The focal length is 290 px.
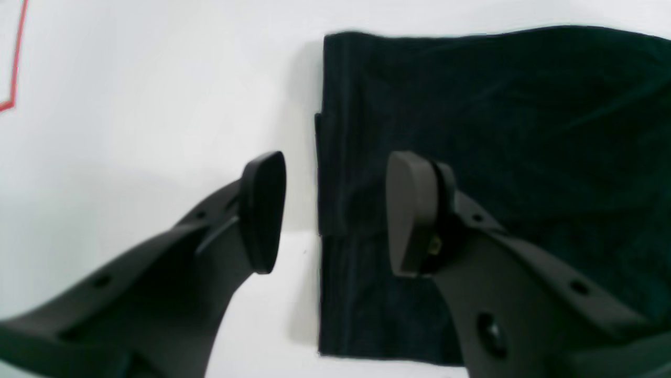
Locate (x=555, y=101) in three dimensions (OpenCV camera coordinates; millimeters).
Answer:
(161, -68, 212)

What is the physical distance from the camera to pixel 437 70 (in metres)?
0.22

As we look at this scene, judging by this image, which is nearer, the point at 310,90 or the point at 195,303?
the point at 195,303

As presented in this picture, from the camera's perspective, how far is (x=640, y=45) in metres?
0.21

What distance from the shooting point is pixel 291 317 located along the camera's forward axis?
21.0 centimetres

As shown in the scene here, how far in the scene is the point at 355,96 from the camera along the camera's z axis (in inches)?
8.46

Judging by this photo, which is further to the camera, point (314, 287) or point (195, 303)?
point (314, 287)

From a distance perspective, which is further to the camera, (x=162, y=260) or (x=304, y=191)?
(x=304, y=191)

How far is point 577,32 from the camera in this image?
213 millimetres

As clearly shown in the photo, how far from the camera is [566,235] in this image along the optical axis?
204 mm

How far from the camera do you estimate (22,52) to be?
23.7 cm

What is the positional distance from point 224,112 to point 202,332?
18.2 cm

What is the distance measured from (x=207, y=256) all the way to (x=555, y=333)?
7.9cm

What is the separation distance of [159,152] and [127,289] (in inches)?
7.94

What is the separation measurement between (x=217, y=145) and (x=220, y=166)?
1.7cm

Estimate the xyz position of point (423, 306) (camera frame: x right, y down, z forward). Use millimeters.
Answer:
(60, 84, 208)

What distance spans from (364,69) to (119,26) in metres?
0.20

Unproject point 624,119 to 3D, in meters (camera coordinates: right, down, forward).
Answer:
(0.209, -0.053, 0.206)

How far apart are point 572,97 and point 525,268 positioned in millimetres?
219

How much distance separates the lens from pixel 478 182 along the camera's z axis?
8.26 inches

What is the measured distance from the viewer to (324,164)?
0.698 ft
